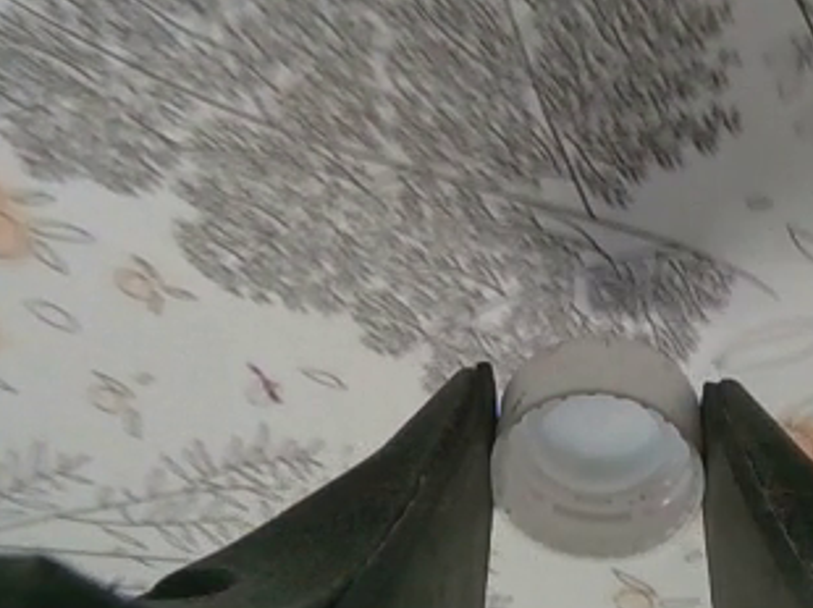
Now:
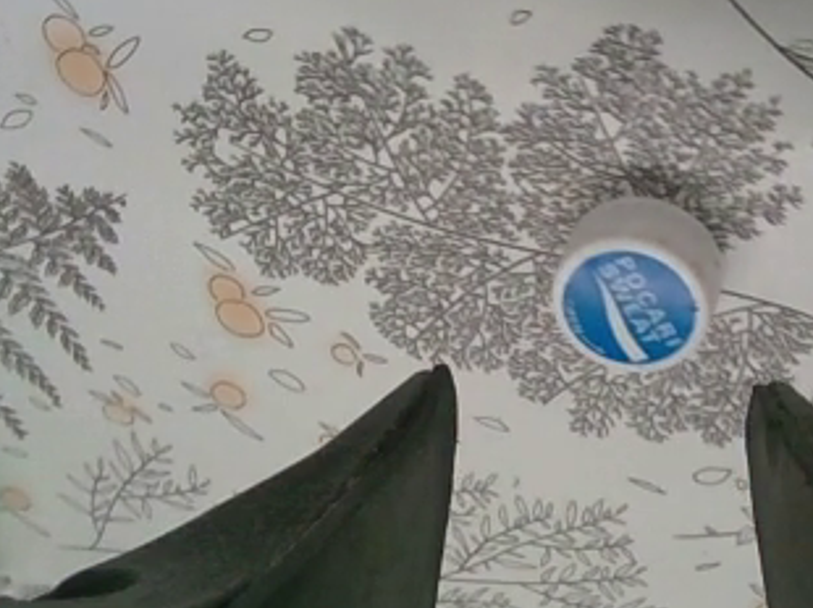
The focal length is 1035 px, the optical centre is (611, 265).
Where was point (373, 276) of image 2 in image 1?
[187, 187]
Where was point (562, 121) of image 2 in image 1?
[459, 3]
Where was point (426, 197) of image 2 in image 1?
[268, 88]
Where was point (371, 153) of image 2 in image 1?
[197, 22]
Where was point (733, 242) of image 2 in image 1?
[651, 171]
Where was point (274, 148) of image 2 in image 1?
[57, 3]
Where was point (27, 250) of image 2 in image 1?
out of view
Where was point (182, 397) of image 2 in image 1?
out of view
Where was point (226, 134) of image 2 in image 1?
out of view
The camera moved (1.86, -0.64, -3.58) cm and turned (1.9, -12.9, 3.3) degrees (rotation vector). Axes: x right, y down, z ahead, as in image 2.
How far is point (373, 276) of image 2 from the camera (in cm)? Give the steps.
Same point in image 1: (187, 187)
Lens distortion: small
Without the rotation = (187, 187) rotated by (-1.9, 12.9, -3.3) degrees = (438, 242)
Shift in x = 438 - 373 = 65 px
Pixels from centre = 438 - 611 = -173 px
Depth = (focal length × move right - pixels from centre × move ahead) / shift = (1035 × 1.86 - (-173) × (-3.58)) / 65 = (1925.1 - 619.34) / 65 = 1305.76 / 65 = 20.1 cm
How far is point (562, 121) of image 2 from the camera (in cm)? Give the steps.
Same point in image 1: (459, 3)
Lens distortion: small
Without the rotation = (459, 3) rotated by (-1.9, 12.9, -3.3) degrees = (680, 44)
Shift in x = 680 - 562 = 118 px
Pixels from centre = 680 - 611 = 69 px
Depth = (focal length × move right - pixels from centre × move ahead) / shift = (1035 × 1.86 - 69 × (-3.58)) / 118 = (1925.1 - (-247.02)) / 118 = 2172.12 / 118 = 18.4 cm
